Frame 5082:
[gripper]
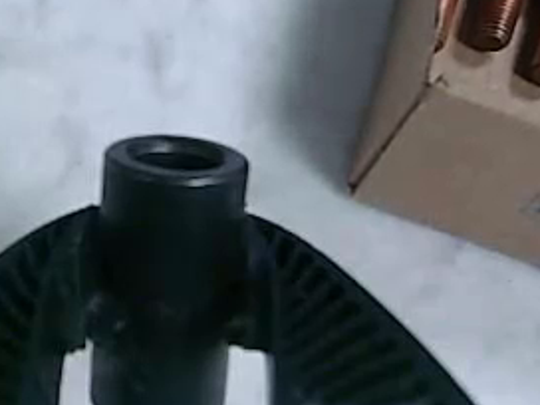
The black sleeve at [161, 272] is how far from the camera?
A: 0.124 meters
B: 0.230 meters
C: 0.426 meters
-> A
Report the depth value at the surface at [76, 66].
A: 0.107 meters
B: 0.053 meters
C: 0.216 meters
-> C
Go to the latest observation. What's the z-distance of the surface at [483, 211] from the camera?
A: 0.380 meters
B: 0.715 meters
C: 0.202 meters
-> C
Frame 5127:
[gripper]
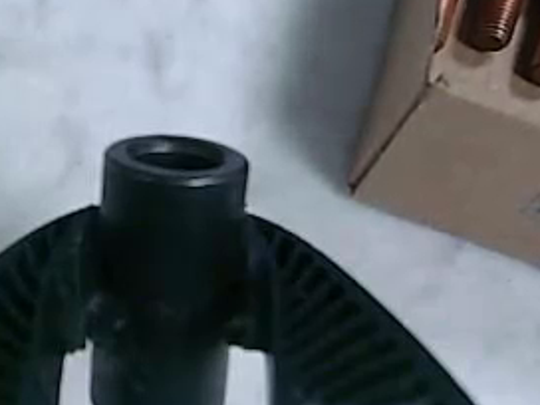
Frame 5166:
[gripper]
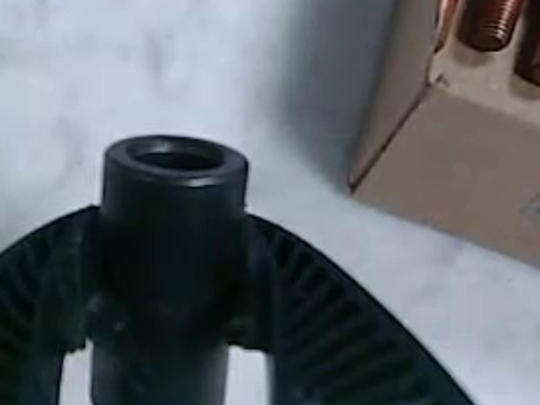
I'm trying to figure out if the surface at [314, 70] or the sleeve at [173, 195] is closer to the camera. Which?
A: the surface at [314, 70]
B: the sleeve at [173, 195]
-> B
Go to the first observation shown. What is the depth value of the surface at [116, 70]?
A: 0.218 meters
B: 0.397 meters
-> A
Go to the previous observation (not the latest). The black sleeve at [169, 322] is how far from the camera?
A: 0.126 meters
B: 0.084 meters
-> A
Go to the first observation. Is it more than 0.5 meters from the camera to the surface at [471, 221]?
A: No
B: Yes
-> A
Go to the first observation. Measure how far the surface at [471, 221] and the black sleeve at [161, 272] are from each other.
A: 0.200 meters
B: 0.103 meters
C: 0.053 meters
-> B
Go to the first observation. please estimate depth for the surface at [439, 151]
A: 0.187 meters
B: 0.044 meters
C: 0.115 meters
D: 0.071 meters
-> A
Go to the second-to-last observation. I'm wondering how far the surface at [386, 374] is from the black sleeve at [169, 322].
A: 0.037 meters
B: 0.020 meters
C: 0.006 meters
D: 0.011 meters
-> A
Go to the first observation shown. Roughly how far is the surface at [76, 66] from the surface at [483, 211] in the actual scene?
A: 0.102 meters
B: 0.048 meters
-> A
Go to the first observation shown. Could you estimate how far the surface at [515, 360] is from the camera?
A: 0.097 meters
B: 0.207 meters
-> B
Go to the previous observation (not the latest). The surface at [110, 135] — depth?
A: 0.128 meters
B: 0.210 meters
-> B
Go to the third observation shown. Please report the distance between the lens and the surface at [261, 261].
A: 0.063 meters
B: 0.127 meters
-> B
